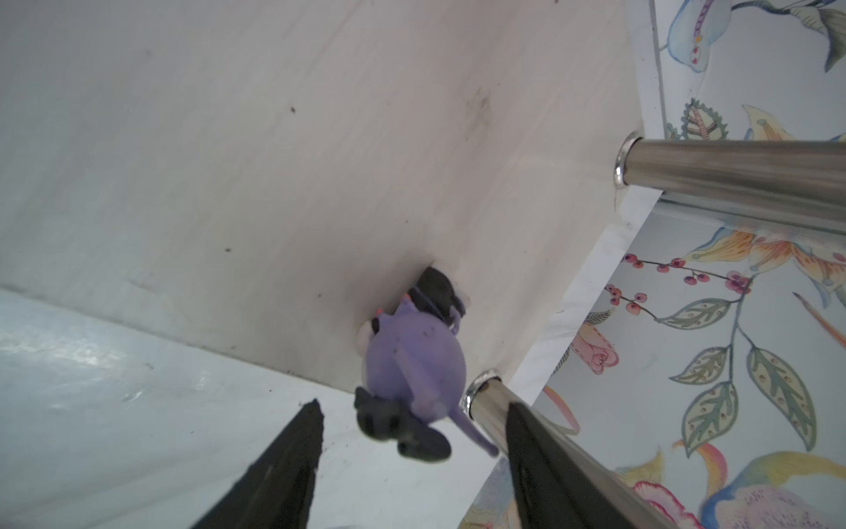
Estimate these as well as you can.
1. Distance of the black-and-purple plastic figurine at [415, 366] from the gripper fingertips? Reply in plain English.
roughly 22 millimeters
